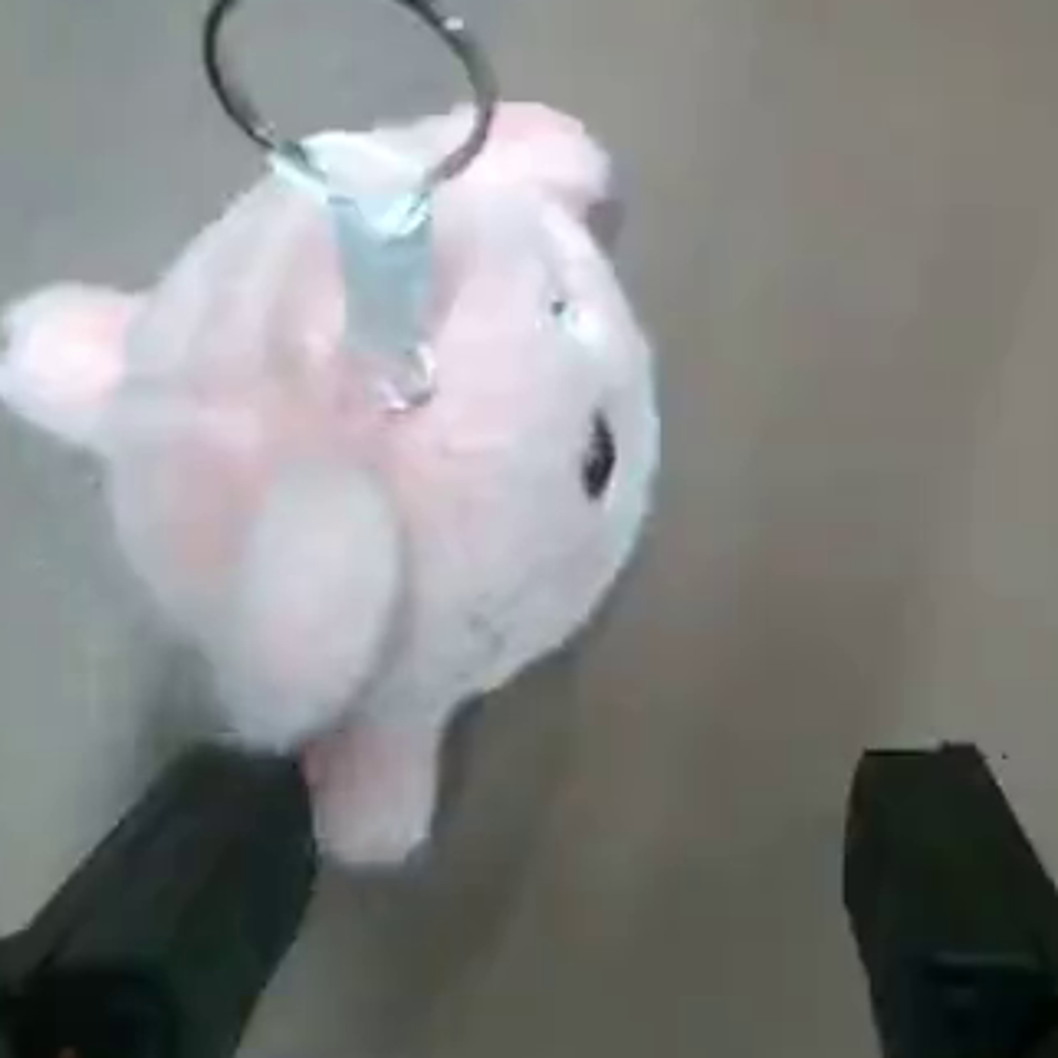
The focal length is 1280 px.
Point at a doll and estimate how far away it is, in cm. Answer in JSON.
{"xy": [382, 445], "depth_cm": 14.2}
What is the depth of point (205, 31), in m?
0.214
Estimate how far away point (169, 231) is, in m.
0.213
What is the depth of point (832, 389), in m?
0.232
